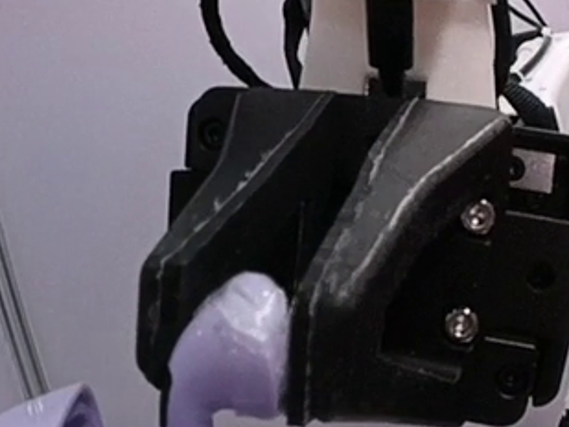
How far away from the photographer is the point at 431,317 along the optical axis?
4.97 inches

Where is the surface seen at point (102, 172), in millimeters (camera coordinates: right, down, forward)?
(-239, -58, 838)

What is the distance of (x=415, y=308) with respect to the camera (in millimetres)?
126

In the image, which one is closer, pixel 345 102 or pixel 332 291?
pixel 332 291

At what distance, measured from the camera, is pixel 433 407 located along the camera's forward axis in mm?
120

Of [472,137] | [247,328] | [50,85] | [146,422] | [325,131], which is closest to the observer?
[247,328]

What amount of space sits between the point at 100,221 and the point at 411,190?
2.644 ft

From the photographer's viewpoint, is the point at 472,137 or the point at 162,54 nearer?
the point at 472,137

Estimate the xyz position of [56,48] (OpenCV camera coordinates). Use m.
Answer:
(-0.300, -0.230, 0.825)

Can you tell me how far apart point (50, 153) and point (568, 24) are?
0.674m

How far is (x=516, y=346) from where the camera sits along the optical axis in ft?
0.436

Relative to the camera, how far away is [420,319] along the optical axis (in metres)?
0.126

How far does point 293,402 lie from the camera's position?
0.072 m

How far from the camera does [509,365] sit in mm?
135

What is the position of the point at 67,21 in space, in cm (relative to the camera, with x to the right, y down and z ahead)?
(-28.1, -26.4, 81.4)

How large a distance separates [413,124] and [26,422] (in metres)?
0.083

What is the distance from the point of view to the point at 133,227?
2.759 feet

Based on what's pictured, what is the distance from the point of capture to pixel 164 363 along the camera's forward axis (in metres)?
0.080

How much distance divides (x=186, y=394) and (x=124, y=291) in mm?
831

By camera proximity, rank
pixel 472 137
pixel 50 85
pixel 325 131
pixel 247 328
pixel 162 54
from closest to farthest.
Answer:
1. pixel 247 328
2. pixel 472 137
3. pixel 325 131
4. pixel 162 54
5. pixel 50 85

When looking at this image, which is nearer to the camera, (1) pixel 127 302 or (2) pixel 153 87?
(2) pixel 153 87

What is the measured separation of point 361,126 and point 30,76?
2.673 feet
